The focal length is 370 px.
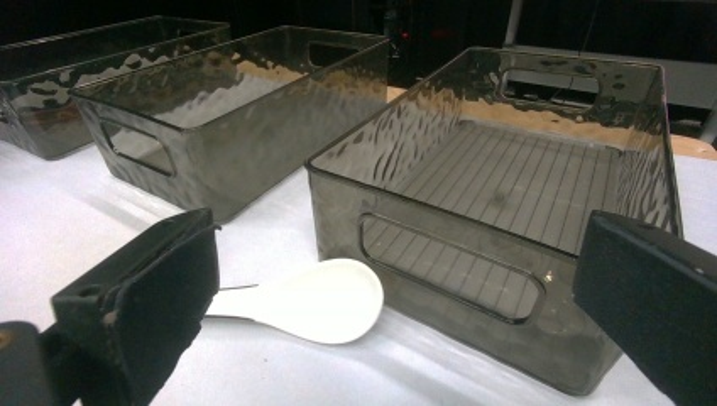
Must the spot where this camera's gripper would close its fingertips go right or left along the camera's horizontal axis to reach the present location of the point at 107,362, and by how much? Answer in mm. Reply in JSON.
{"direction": "left", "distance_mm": 47}

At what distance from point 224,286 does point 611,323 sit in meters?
0.197

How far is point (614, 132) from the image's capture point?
1.069ft

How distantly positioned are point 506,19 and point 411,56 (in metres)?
0.527

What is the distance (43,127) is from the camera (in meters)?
0.337

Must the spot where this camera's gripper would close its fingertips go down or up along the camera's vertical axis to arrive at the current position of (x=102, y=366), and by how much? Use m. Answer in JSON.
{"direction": "down", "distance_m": 0.018}

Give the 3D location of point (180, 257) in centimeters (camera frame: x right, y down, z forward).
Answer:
(-3.4, 1.1, 7.0)

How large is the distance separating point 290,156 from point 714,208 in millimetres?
319

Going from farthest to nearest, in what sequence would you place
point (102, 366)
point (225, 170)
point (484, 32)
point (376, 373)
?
point (484, 32)
point (225, 170)
point (376, 373)
point (102, 366)

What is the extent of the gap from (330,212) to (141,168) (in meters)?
0.184

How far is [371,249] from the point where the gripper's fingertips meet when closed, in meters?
0.128

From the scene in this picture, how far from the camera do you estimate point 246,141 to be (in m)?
0.258

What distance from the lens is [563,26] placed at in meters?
1.517

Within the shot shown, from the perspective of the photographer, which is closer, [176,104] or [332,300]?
[332,300]

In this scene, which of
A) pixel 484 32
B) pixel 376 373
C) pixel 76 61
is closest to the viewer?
pixel 376 373

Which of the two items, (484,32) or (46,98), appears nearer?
(46,98)

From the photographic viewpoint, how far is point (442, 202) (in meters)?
0.277

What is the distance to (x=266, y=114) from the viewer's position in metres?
0.264

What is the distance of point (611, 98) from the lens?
0.315 metres

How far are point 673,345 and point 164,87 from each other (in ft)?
1.300

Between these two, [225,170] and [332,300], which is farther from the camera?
[225,170]

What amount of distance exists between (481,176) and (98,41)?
1.697ft

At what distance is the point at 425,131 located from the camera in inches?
12.19

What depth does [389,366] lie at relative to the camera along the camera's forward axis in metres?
0.177

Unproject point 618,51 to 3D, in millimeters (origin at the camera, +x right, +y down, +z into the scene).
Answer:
(1034, -600, 1448)

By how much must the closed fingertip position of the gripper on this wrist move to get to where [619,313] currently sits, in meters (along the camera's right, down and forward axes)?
(0.045, 0.016, -0.037)

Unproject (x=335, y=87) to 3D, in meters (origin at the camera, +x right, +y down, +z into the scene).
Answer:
(-0.020, -0.103, 0.328)
